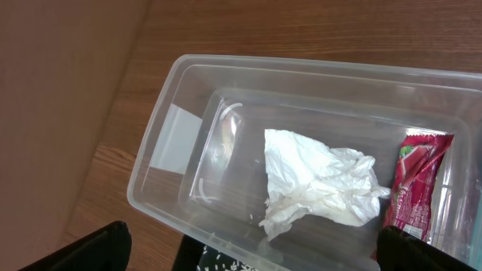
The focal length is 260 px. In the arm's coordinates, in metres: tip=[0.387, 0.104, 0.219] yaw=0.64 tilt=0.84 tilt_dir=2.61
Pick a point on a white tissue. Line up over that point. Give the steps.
White tissue: at (322, 184)
Where the gripper would land: (331, 228)
Gap right in the image ≈ -0.002 m
Gap up in the image ≈ 0.045 m
Image right, in the arm's axes = (cos(yaw), sin(yaw)) = (cos(0.64), sin(0.64)) = (0.802, 0.597)
Image up, in the arm's axes = (-sin(yaw), cos(yaw)) = (-0.597, 0.802)
Move = gap right · image right + gap up · image up = -0.002 · (0.802, 0.597) + 0.045 · (-0.597, 0.802) = (-0.028, 0.035) m
Goal = tip + move = (0.387, 0.104) + (-0.028, 0.035) = (0.359, 0.139) m
Distance to move = √((-0.028)² + 0.035²) = 0.045 m
Lined up to begin with (within 0.02 m)? 0.045 ≥ 0.02, so no
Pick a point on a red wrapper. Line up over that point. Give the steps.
Red wrapper: at (423, 150)
Where the gripper would land: (331, 228)
Gap right in the image ≈ 0.098 m
Gap up in the image ≈ 0.076 m
Image right, in the arm's axes = (cos(yaw), sin(yaw)) = (cos(0.64), sin(0.64)) = (0.802, 0.597)
Image up, in the arm's axes = (-sin(yaw), cos(yaw)) = (-0.597, 0.802)
Move = gap right · image right + gap up · image up = 0.098 · (0.802, 0.597) + 0.076 · (-0.597, 0.802) = (0.033, 0.119) m
Goal = tip + move = (0.387, 0.104) + (0.033, 0.119) = (0.420, 0.223) m
Distance to move = √(0.033² + 0.119²) = 0.123 m
Lined up to begin with (within 0.02 m)? 0.123 ≥ 0.02, so no
